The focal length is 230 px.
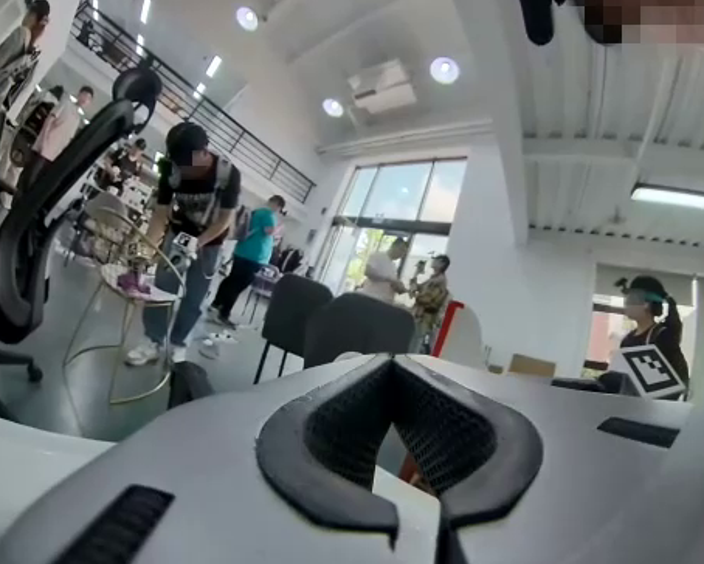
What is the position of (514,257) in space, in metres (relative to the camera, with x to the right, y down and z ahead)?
(2.411, -0.291, 3.017)

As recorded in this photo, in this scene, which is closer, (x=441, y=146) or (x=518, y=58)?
(x=518, y=58)

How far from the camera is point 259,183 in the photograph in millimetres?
5327

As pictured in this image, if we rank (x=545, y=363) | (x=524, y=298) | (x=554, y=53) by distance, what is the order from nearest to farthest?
1. (x=554, y=53)
2. (x=545, y=363)
3. (x=524, y=298)

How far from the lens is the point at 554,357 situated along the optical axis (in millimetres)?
2408

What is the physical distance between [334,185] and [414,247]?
3.003 m

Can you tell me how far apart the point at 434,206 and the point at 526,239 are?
6.708 feet

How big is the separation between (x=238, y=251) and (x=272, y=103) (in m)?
4.708

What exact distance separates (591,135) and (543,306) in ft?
7.509

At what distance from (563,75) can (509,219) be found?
8.593 ft

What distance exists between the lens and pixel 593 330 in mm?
2210

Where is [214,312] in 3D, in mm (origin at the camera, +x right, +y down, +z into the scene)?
(-1528, 370, 2536)

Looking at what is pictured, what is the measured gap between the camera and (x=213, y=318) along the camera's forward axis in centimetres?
246.7

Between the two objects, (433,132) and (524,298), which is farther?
(433,132)

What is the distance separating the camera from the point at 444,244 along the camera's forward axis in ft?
13.412

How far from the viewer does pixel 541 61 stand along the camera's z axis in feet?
2.716

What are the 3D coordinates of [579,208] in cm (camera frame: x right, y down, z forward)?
(275.4, -79.8, 198.6)

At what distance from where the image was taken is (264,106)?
4.742 m

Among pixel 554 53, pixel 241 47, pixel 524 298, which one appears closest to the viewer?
pixel 554 53

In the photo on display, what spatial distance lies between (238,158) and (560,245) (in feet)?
21.866

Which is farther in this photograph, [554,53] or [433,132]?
[433,132]

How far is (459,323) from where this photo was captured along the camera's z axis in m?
0.211

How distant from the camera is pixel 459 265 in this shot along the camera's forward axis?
3.525 metres
